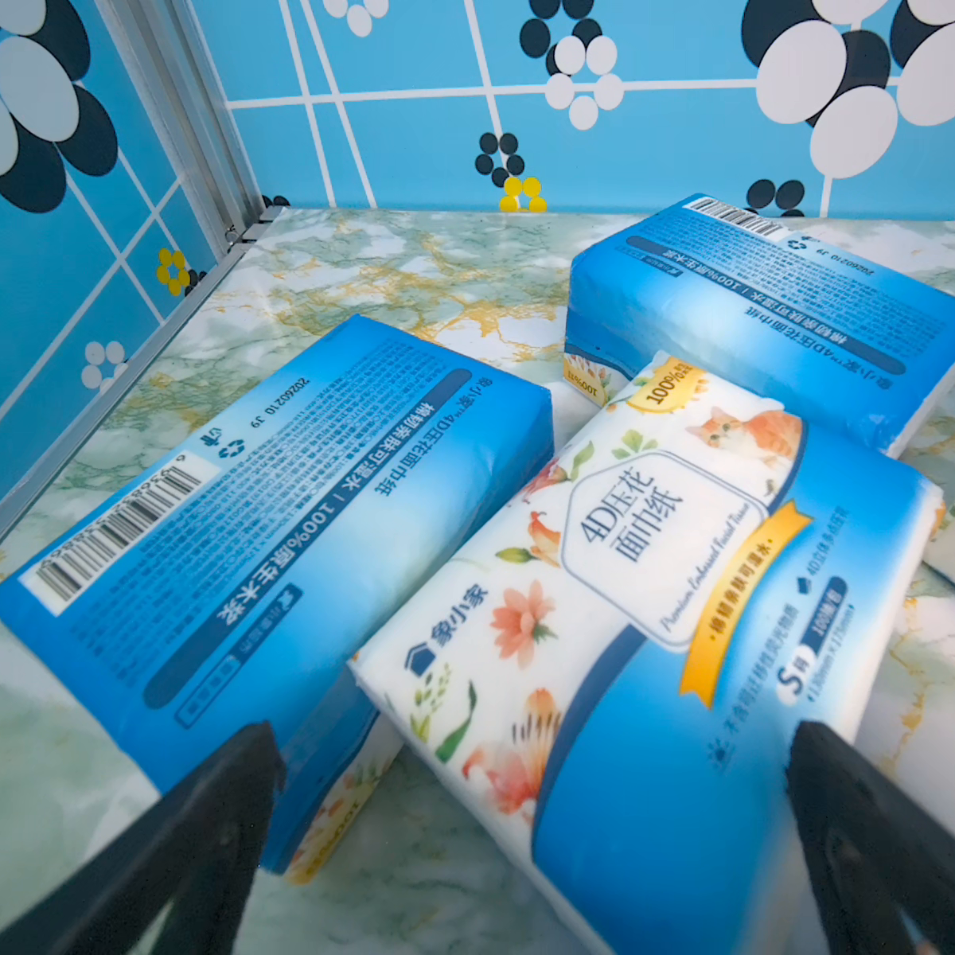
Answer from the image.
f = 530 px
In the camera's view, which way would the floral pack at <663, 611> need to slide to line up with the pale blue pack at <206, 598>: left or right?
Left.
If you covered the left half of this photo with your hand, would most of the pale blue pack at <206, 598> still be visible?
No.
